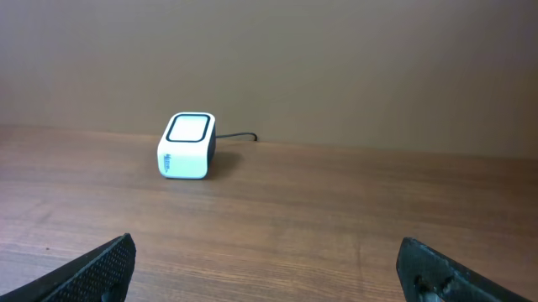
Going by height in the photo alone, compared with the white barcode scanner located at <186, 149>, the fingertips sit lower.
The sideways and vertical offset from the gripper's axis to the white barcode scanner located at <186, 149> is 14.3 cm to the left and 12.6 cm down.
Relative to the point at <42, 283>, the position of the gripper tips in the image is higher.
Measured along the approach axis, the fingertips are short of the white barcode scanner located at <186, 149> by 36.2 cm.
